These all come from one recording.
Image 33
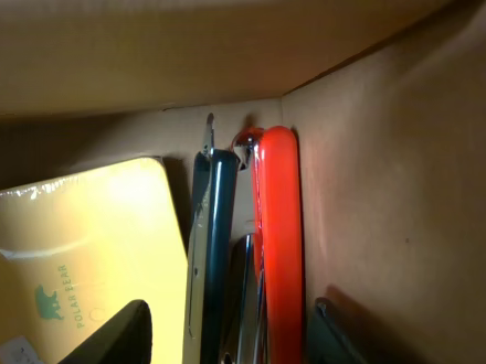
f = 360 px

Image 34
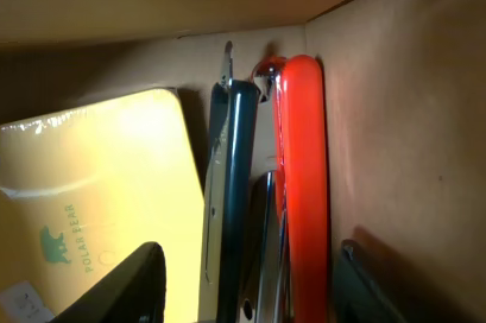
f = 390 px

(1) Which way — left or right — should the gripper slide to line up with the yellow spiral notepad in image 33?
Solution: Left
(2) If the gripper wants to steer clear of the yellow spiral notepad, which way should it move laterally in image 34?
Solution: Right
